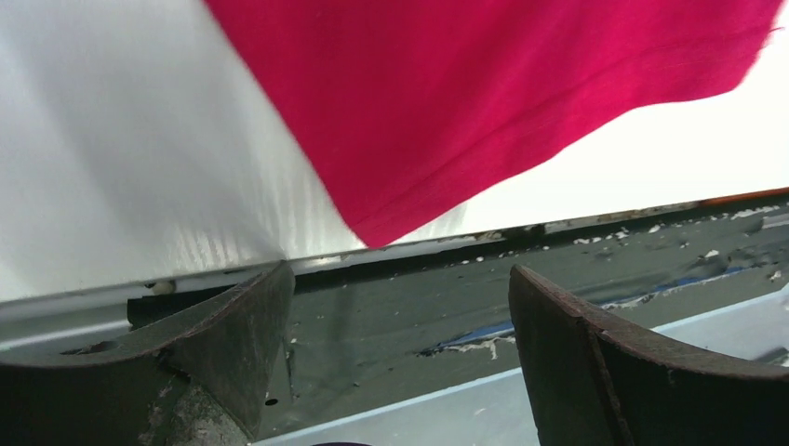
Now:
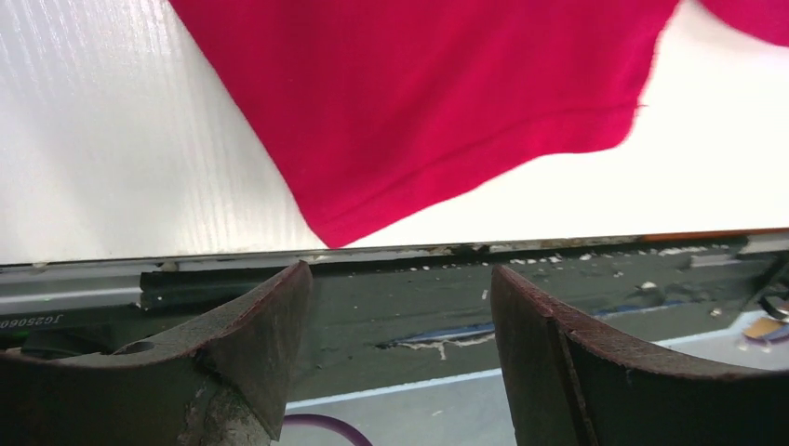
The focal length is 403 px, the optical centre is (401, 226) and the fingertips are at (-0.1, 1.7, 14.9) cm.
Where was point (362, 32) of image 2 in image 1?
out of view
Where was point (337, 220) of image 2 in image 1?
[381, 213]
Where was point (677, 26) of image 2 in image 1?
out of view
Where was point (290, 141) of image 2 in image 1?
[320, 112]
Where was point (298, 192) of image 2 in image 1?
[330, 182]
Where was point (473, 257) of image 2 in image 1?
[530, 241]
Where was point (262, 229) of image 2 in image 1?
[283, 234]
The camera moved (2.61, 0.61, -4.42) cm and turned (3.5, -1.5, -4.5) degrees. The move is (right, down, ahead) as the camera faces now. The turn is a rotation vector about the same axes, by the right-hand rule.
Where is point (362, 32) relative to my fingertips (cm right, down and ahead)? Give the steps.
Same point in image 1: out of view, so can't triangulate
Depth by eye ~ 14.1 cm
Right of the camera = (x - centre x) * depth / focal length = (362 - 401) * 14.1 / 403 = -1.4 cm
Down from the camera = (y - centre y) * depth / focal length = (32 - 226) * 14.1 / 403 = -6.8 cm
Offset = (right, down, depth) - fingertips = (-1.4, -6.8, 14.1) - (-0.1, 1.7, 14.9) = (-1.3, -8.5, -0.8) cm
Between the fingers? no
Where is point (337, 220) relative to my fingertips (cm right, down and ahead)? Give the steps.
Same point in image 1: (381, 213)
Lens distortion: small
With the camera's turn undone = (381, 213) rotated by (-3.5, 1.5, 4.5) degrees = (392, 236)
Shift in x = 392 - 337 = 55 px
Pixels from centre = 392 - 401 = -9 px
Depth = (focal length * move right - pixels from centre * move ahead) / shift = (403 * 2.61 - (-9) * (-4.42)) / 55 = (1051.83 - 39.78) / 55 = 1012.05 / 55 = 18.4 cm
Right of the camera = (x - centre x) * depth / focal length = (337 - 401) * 18.4 / 403 = -2.9 cm
Down from the camera = (y - centre y) * depth / focal length = (220 - 226) * 18.4 / 403 = -0.3 cm
Offset = (right, down, depth) - fingertips = (-2.9, -0.3, 18.4) - (-0.1, 1.7, 14.9) = (-2.8, -2.0, 3.5) cm
Between the fingers? no
